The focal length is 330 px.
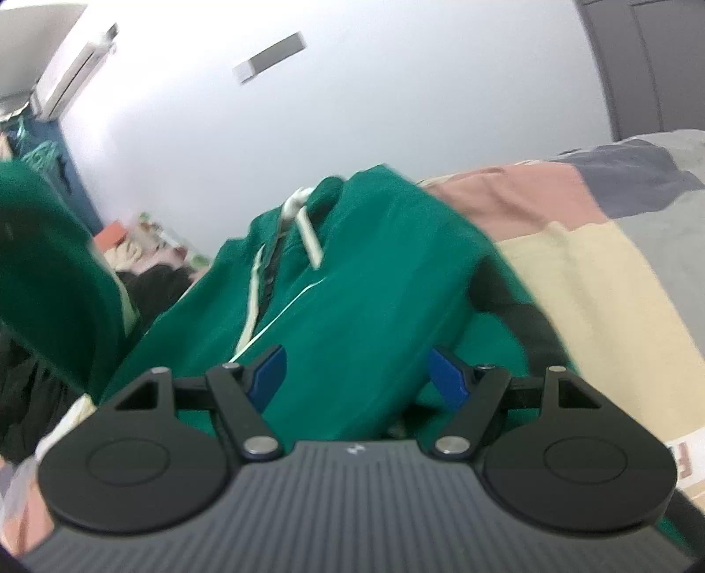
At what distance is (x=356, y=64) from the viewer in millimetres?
1129

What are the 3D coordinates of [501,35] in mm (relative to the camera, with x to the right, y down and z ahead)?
(570, -968, 942)

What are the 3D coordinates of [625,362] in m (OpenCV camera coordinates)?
(0.147, 0.046, 0.130)

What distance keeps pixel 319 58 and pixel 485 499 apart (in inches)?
57.54

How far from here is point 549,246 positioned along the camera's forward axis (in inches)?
8.74

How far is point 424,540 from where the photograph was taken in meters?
0.036

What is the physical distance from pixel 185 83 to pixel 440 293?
1.692 meters

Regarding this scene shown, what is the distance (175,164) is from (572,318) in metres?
1.847

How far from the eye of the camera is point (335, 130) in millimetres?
1296

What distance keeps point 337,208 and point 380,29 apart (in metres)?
1.129

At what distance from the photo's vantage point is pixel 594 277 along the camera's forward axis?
182mm

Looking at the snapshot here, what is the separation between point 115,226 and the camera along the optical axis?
5.447 feet

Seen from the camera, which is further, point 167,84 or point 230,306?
point 167,84

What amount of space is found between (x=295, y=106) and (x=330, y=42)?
32.5cm

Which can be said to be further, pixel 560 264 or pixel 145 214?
pixel 145 214

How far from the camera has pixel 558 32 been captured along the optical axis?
2.818ft

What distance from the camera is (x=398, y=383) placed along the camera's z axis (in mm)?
185

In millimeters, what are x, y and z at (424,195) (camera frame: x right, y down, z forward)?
(65, -81, 307)

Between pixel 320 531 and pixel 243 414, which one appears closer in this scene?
pixel 320 531

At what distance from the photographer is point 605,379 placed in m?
0.131

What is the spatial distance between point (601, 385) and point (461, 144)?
129.6cm

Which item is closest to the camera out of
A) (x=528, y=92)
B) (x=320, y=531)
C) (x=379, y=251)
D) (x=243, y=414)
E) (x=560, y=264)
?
(x=320, y=531)

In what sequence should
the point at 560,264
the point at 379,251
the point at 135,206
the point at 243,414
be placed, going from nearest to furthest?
the point at 243,414 < the point at 560,264 < the point at 379,251 < the point at 135,206
